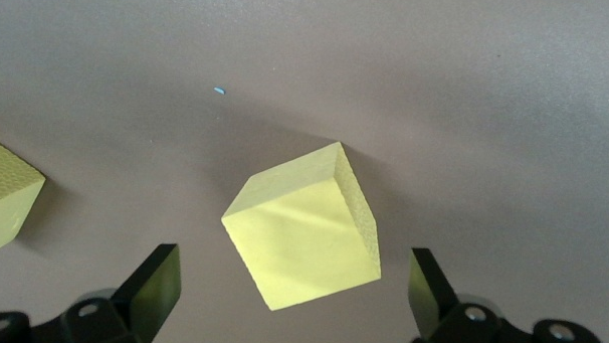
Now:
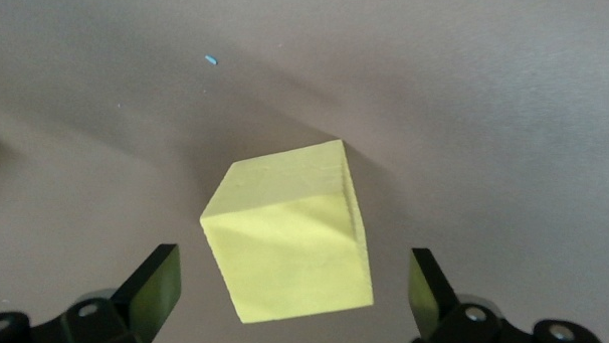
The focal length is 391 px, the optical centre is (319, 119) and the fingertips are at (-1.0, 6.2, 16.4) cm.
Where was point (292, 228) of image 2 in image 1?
[299, 217]
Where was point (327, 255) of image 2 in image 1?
[333, 238]
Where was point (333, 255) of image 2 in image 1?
[338, 237]
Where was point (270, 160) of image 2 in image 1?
[280, 168]
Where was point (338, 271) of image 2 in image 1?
[344, 250]
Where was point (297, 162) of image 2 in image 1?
[302, 165]
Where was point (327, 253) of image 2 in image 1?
[333, 236]
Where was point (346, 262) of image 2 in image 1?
[350, 241]
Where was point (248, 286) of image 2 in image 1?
[270, 274]
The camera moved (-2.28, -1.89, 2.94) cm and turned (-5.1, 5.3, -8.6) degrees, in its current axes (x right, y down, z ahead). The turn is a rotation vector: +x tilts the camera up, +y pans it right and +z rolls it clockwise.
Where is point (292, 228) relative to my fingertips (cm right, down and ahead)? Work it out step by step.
In image 1: (299, 217)
Lens distortion: small
Corrected for the turn = (299, 217) rotated by (5.1, -5.3, 8.6) degrees = (251, 175)
Shift in y = 175 − 228 = -53 px
Pixels from centre = 175 − 119 = 56 px
Depth = (focal length × move down − pixels from centre × move ahead) ÷ shift = (391 × (-1.89) − 56 × 2.94) ÷ (-53) = (-738.99 − 164.64) ÷ (-53) = -903.63 ÷ (-53) = 17.0 cm
Right of the camera = (x − centre x) × depth ÷ focal length = (292 − 319) × 17.0 ÷ 391 = -1.2 cm
Down from the camera = (y − centre y) × depth ÷ focal length = (228 − 119) × 17.0 ÷ 391 = 4.7 cm
Offset = (right, down, depth) − fingertips = (-1.2, 4.7, 17.0) − (-1.0, 6.2, 16.4) = (-0.2, -1.5, 0.6) cm
Between the fingers? maybe
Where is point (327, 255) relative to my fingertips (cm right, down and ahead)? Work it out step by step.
In image 1: (333, 238)
Lens distortion: small
Corrected for the turn = (333, 238) rotated by (5.1, -5.3, 8.6) degrees = (282, 199)
Shift in y = 199 − 255 = -56 px
Pixels from centre = 199 − 119 = 80 px
Depth = (focal length × move down − pixels from centre × move ahead) ÷ shift = (391 × (-1.89) − 80 × 2.94) ÷ (-56) = (-738.99 − 235.2) ÷ (-56) = -974.19 ÷ (-56) = 17.4 cm
Right of the camera = (x − centre x) × depth ÷ focal length = (327 − 319) × 17.4 ÷ 391 = 0.4 cm
Down from the camera = (y − centre y) × depth ÷ focal length = (255 − 119) × 17.4 ÷ 391 = 6.1 cm
Offset = (right, down, depth) − fingertips = (0.4, 6.1, 17.4) − (-1.0, 6.2, 16.4) = (1.4, -0.1, 1.0) cm
Between the fingers? maybe
